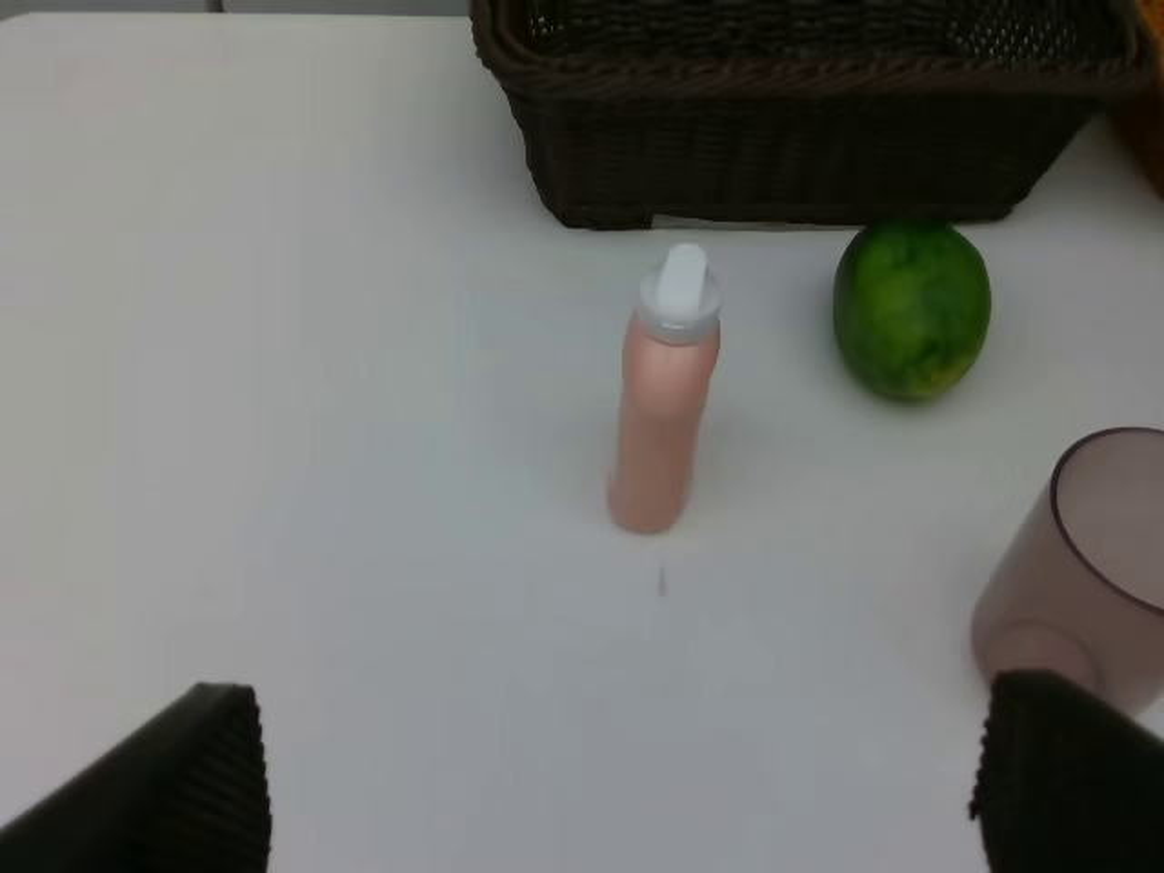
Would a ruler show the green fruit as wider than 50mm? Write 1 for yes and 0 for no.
1
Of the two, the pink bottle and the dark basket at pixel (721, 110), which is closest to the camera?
The pink bottle
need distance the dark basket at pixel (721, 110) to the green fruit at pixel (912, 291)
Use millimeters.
112mm
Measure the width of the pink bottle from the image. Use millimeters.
29mm
